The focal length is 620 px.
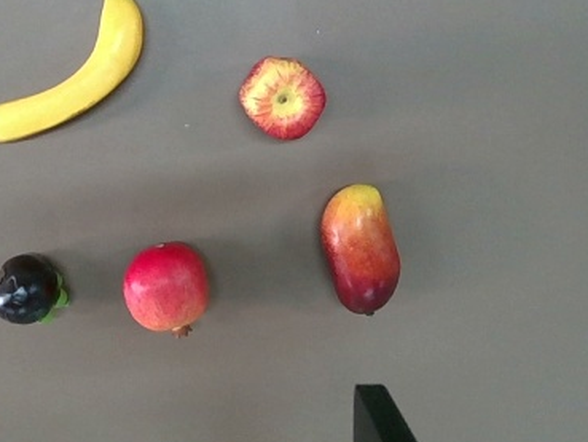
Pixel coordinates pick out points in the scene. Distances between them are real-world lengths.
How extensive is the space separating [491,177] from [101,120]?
37.1 centimetres

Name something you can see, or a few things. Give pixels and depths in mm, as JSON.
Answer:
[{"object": "red pomegranate", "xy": [166, 288], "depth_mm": 538}, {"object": "banana", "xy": [94, 82], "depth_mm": 505}, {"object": "red-yellow mango", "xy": [360, 248], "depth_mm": 561}, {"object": "small dark fruit", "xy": [27, 289], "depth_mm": 534}, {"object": "apple", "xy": [282, 98], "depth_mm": 502}]

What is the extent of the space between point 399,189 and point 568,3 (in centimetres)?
22.2

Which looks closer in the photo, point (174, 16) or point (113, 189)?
point (174, 16)

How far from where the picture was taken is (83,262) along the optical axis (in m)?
0.586

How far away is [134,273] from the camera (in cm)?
54.3

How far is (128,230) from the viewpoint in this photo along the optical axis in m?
0.582

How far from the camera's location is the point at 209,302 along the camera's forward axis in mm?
615

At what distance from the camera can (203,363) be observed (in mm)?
634

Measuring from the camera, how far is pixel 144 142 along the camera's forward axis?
55.8 centimetres

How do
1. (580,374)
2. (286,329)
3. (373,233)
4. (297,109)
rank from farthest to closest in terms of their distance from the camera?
(580,374) > (286,329) > (373,233) > (297,109)

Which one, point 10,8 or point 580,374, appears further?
point 580,374

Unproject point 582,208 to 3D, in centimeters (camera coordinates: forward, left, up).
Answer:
(63.0, -27.4, 1.4)

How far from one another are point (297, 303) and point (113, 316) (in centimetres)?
18.2

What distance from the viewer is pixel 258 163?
57.8 cm

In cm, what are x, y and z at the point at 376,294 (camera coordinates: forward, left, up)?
(57.6, -7.3, -6.5)

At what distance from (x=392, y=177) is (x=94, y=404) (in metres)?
0.378

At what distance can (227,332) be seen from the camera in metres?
0.627
